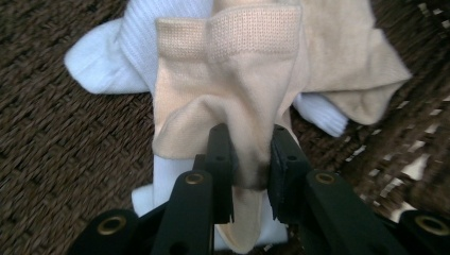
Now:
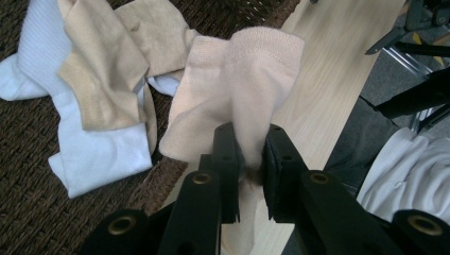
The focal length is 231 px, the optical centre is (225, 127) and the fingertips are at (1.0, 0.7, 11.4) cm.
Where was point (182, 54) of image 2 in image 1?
[360, 68]
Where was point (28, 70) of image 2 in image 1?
[131, 51]
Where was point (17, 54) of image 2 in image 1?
[121, 23]
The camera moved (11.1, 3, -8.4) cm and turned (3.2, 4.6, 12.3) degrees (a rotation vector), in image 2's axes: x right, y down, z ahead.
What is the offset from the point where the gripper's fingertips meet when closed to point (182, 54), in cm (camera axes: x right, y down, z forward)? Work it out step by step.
In image 1: (360, 68)
Lens distortion: small
Corrected for the turn = (360, 68) rotated by (-3.2, -4.6, -12.3) degrees = (321, 60)
Parallax in x = 321 - 182 = 139 px
Pixels from centre = 321 - 225 = 96 px
Depth = (focal length × move right - pixels from centre × move ahead) / parallax = (231 × 11.1 - 96 × (-8.4)) / 139 = (2564.1 - (-806.4)) / 139 = 3370.5 / 139 = 24.2 cm
Right of the camera = (x - centre x) × depth / focal length = (182 - 225) × 24.2 / 231 = -4.5 cm
Down from the camera = (y - centre y) × depth / focal length = (54 - 127) × 24.2 / 231 = -7.6 cm
Offset = (right, down, depth) - fingertips = (-4.5, -7.6, 24.2) - (1.0, 0.7, 11.4) = (-5.5, -8.3, 12.8) cm
Between the fingers? no
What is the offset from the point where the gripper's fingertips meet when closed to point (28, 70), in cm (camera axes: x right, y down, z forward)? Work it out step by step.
In image 1: (131, 51)
Lens distortion: small
Corrected for the turn = (131, 51) rotated by (-3.2, -4.6, -12.3) degrees = (97, 86)
Parallax in x = 97 - 28 = 69 px
Pixels from centre = 97 - 225 = -128 px
Depth = (focal length × move right - pixels from centre × move ahead) / parallax = (231 × 11.1 - (-128) × (-8.4)) / 69 = (2564.1 - 1075.2) / 69 = 1488.9 / 69 = 21.6 cm
Right of the camera ≈ -18.7 cm
Down from the camera ≈ -5.3 cm
Offset = (right, down, depth) - fingertips = (-18.7, -5.3, 21.6) - (1.0, 0.7, 11.4) = (-19.7, -6.0, 10.2) cm
Between the fingers? no
